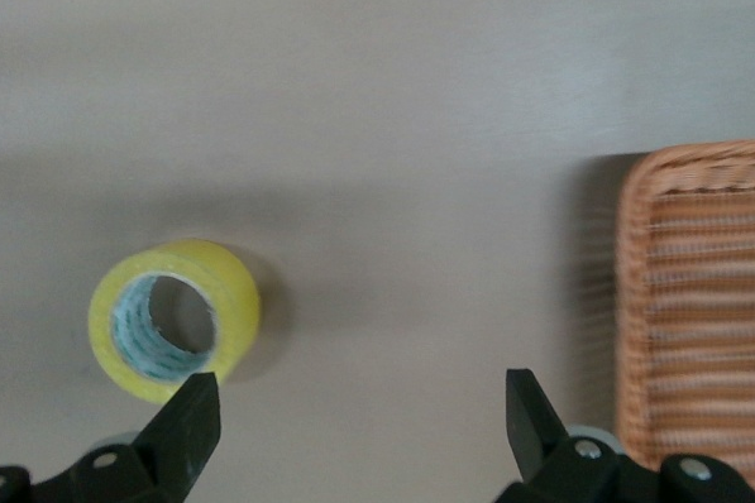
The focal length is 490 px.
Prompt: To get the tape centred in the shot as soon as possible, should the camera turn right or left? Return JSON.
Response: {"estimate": "left"}

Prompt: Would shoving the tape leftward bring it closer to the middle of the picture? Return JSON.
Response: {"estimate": "no"}

